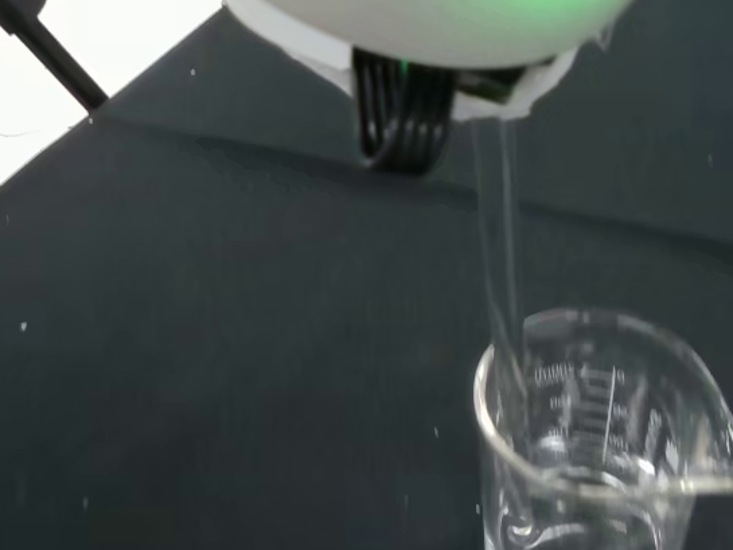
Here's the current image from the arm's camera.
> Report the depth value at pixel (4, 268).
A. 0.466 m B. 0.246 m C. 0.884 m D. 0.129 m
A. 0.466 m
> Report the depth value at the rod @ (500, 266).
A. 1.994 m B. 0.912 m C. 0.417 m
C. 0.417 m
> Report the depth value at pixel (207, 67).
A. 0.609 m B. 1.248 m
A. 0.609 m
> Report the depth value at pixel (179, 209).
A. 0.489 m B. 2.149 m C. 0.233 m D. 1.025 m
A. 0.489 m
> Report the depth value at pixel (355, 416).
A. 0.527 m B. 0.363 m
B. 0.363 m
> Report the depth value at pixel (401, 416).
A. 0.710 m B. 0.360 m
B. 0.360 m
